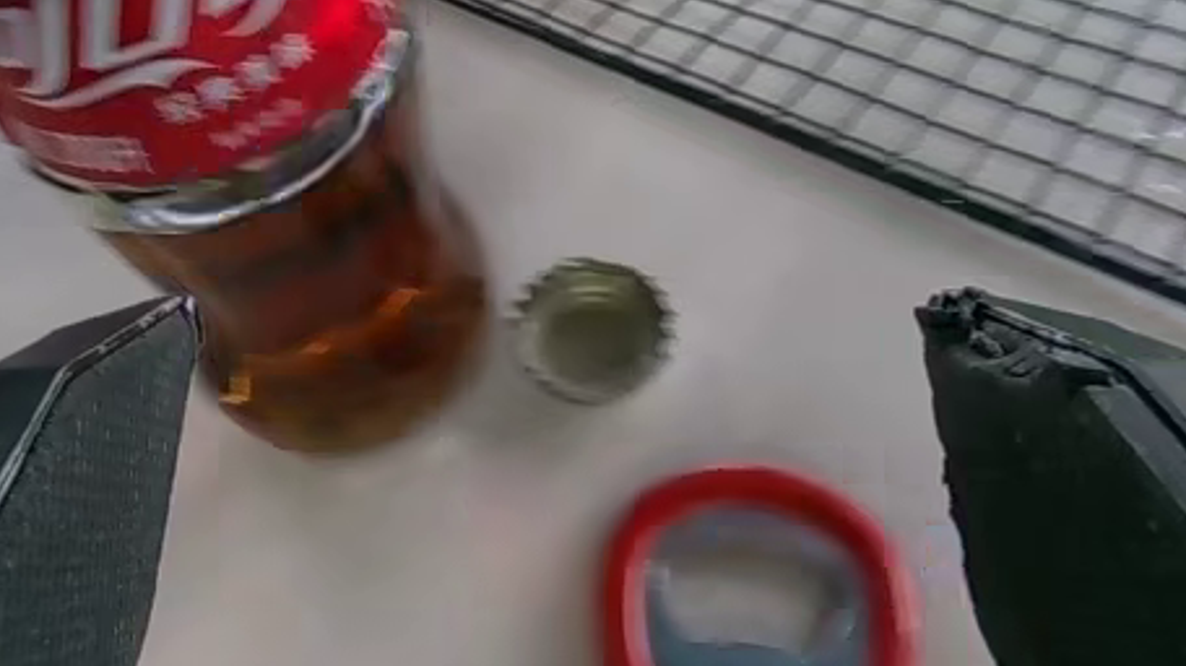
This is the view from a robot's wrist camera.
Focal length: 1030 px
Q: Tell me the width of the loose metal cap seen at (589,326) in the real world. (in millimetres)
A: Roughly 27 mm.
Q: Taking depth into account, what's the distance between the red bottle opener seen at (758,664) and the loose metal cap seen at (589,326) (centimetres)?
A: That's roughly 6.1 cm.
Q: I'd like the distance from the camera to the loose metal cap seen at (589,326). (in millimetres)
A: Around 182 mm.
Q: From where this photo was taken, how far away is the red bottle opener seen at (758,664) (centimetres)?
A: I'd say 14.4 cm.
